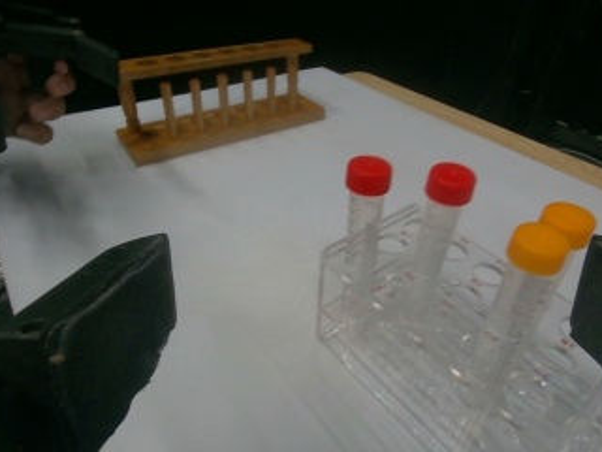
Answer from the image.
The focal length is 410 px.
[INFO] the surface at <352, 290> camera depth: 21.2 centimeters
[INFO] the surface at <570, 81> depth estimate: 163.7 centimeters
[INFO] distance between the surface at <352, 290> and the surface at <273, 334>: 7.5 centimeters
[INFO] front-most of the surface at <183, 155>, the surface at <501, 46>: The surface at <183, 155>
